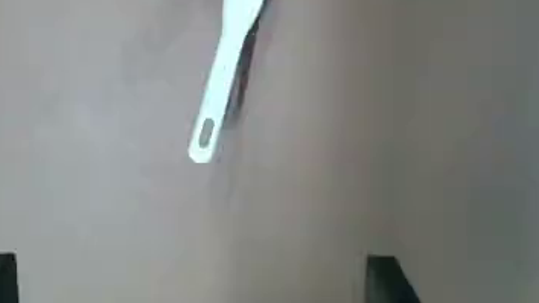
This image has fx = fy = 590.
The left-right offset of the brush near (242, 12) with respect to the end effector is 17 millimetres right.
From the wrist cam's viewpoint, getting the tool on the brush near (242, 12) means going up.
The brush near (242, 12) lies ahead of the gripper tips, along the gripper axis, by 419 millimetres.
